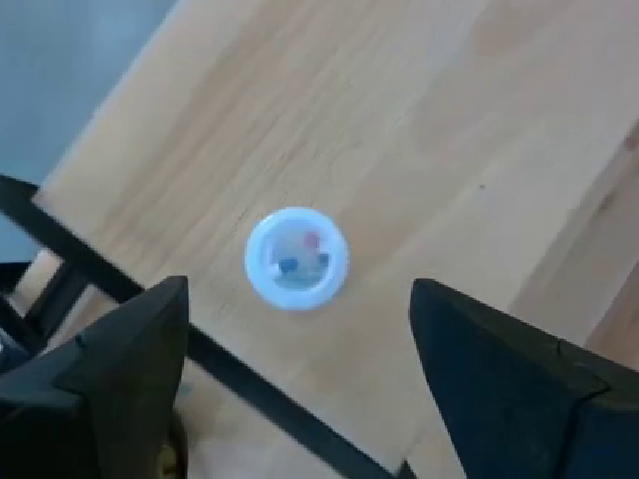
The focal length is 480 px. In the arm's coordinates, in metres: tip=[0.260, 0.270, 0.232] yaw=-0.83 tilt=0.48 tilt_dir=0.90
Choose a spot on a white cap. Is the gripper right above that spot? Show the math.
White cap: pixel (297, 246)
Where the gripper would land: (309, 291)
Gap right in the image ≈ -0.005 m
Gap up in the image ≈ 0.018 m
Image right, in the arm's axes = (cos(yaw), sin(yaw)) = (cos(-0.83), sin(-0.83)) = (0.675, -0.738)
Image up, in the arm's axes = (-sin(yaw), cos(yaw)) = (0.738, 0.675)
Move = gap right × image right + gap up × image up = -0.005 × (0.675, -0.738) + 0.018 × (0.738, 0.675) = (0.010, 0.016) m
New position = tip + move = (0.260, 0.270) + (0.010, 0.016) = (0.270, 0.286) m
Distance to move = √(0.010² + 0.016²) = 0.019 m
Lined up (within 0.02 m)? 0.019 < 0.02, so yes
